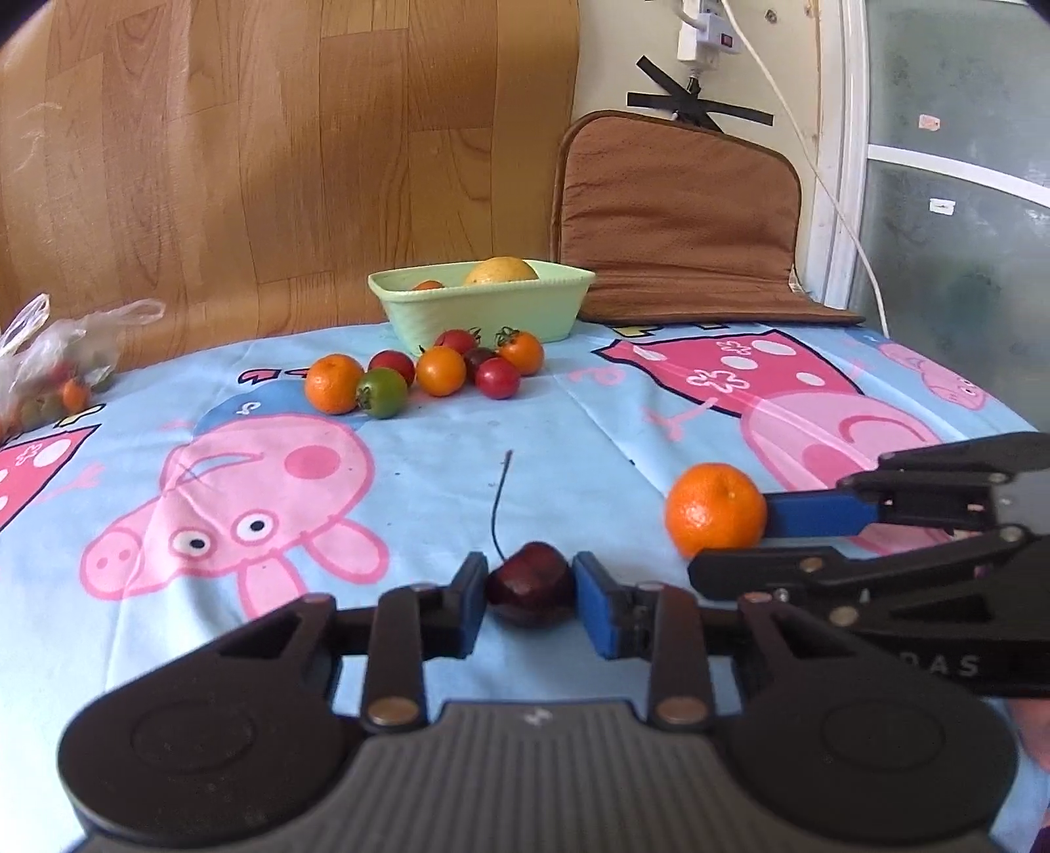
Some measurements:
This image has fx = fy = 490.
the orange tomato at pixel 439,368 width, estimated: 0.03m.
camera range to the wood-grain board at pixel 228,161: 0.36m.
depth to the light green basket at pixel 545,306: 0.36m.
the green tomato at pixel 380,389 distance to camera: 0.26m.
